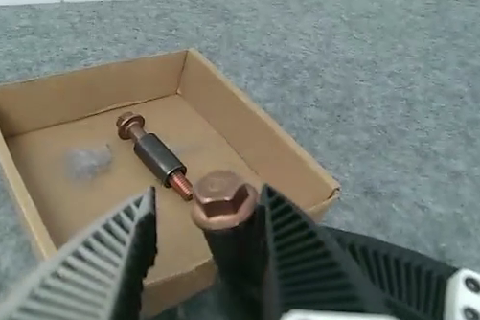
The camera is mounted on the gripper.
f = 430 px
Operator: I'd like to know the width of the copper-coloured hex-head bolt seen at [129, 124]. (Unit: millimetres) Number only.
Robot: 15
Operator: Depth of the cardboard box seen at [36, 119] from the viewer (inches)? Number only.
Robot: 10.5
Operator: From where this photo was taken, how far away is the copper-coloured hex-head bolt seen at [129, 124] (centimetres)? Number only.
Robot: 26.7
